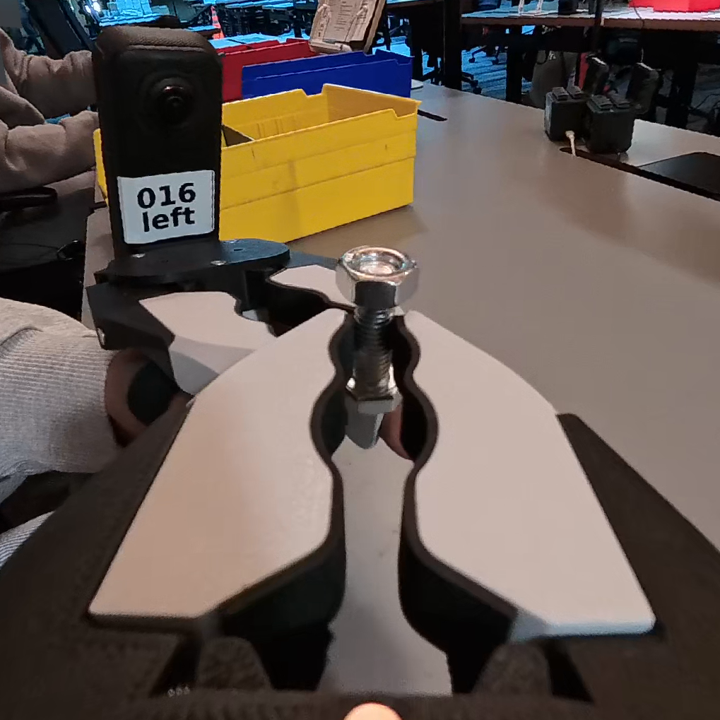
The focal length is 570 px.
Input: Depth reading at the nut at pixel (372, 393)? Measure in inches.
Output: Looking through the camera, the nut at pixel (372, 393) is about 5.6 inches away.
Input: How far is the spot at pixel (278, 503) from where the picture was taken? Measure in inches.
Output: From where the picture was taken, the spot at pixel (278, 503) is about 3.1 inches away.
Input: Distance of the silver bolt at pixel (374, 331) from the lens? Measure in inches.
Output: The distance from the camera to the silver bolt at pixel (374, 331) is 5.2 inches.
Input: Which one is deeper in the image, the spot at pixel (718, 191) or the grey table at pixel (653, 405)?
Output: In this photo, of the grey table at pixel (653, 405) and the spot at pixel (718, 191), the more distant one is the spot at pixel (718, 191).
